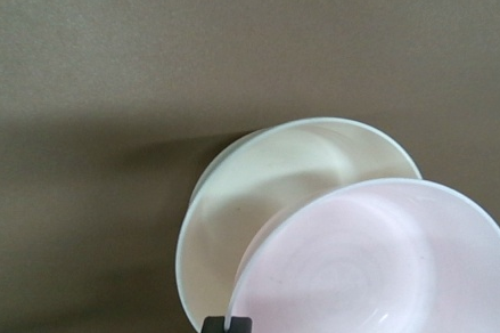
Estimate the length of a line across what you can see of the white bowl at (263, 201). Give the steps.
Actual span: about 12.1 cm
Edge pixels: (175, 265), (374, 128)
Apparent span = sqrt((374 - 175)^2 + (265 - 128)^2) = 242 px
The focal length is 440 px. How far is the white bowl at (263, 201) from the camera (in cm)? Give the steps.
Distance = focal length * actual span / apparent span = 440 * 12.1 / 242 = 22.0 cm
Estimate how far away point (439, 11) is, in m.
0.238
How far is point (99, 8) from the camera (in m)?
0.188
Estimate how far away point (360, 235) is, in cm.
20.1
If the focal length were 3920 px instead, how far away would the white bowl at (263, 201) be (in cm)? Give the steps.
Distance = focal length * actual span / apparent span = 3920 * 12.1 / 242 = 196.0 cm
